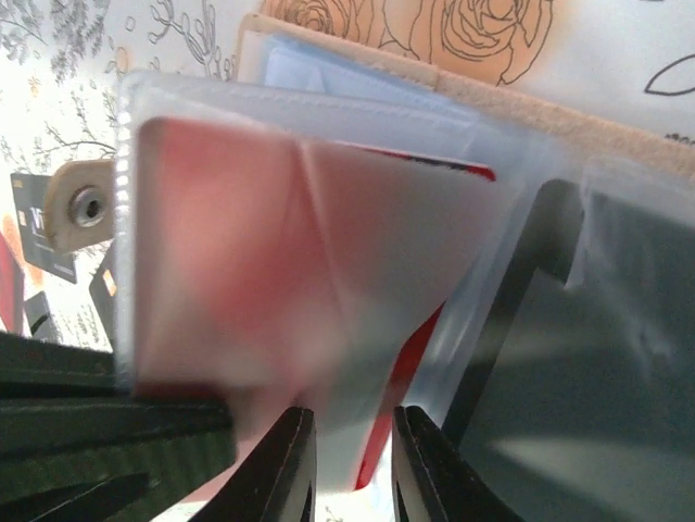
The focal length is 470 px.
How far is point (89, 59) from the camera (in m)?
0.182
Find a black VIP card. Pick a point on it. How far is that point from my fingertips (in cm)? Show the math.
Where the fingertips would meet: at (360, 431), depth: about 9.5 cm
Black VIP card: at (30, 185), depth: about 25.3 cm
Ahead = object depth - fingertip depth = 25.3 - 9.5 = 15.8 cm
Right of the fingertips: about -17.7 cm
Down from the fingertips: about -7.8 cm
Total distance = sqrt(ahead^2 + right^2 + down^2) = sqrt(15.8^2 + (-17.7)^2 + (-7.8)^2) = 25.0 cm
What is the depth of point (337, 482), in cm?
11.2
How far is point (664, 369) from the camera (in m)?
0.071
